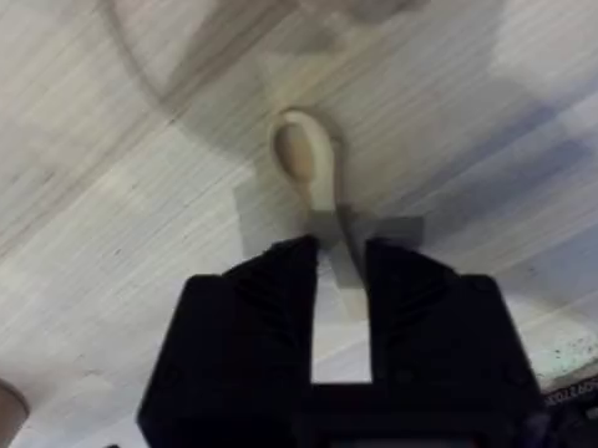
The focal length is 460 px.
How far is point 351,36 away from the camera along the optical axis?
15.5 centimetres

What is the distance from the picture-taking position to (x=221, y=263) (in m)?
0.217

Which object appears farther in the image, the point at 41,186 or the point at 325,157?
the point at 41,186

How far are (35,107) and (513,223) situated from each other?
0.198m

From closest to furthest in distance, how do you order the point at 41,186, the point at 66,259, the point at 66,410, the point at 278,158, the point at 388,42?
the point at 388,42
the point at 278,158
the point at 41,186
the point at 66,259
the point at 66,410

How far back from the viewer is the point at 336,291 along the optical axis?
22.6 cm

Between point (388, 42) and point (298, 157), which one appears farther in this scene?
point (298, 157)

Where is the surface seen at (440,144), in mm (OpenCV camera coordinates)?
(55, -31, 174)

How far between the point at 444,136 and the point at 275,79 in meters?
0.067

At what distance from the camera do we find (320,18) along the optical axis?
0.152m

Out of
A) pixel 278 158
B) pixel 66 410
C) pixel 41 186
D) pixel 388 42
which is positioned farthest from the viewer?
pixel 66 410

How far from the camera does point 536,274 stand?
0.205 metres

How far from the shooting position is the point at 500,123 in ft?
0.547

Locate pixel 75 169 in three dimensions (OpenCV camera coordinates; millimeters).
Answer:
(-91, -22, 194)

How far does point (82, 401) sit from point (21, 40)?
212 mm

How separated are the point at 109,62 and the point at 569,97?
6.58 inches

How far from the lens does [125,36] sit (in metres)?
0.162

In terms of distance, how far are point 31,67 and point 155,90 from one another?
44 mm

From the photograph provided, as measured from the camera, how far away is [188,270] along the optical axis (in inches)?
8.70

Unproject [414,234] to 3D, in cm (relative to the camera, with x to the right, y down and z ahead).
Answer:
(5.1, 0.5, 19.8)

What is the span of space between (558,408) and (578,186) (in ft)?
0.443

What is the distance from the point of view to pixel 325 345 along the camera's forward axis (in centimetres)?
24.3
